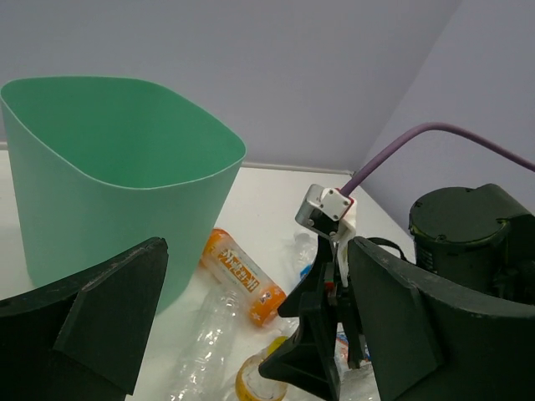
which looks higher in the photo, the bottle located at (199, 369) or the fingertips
the fingertips
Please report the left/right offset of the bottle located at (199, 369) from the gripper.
left: 81 mm
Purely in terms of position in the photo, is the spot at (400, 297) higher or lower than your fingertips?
lower
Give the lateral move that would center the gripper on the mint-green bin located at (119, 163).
left: 212 mm
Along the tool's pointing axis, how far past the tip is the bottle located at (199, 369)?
14 mm
